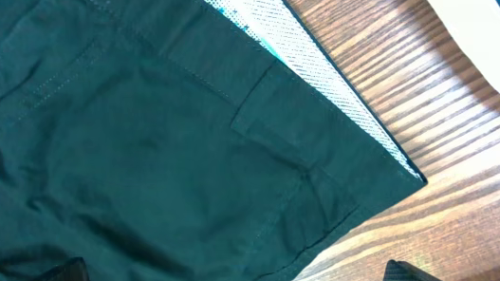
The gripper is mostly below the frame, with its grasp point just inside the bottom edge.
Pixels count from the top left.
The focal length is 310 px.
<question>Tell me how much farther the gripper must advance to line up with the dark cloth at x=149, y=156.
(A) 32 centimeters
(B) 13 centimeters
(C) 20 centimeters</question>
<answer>B</answer>
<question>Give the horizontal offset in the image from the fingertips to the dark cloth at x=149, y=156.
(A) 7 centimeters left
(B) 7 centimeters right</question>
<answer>A</answer>
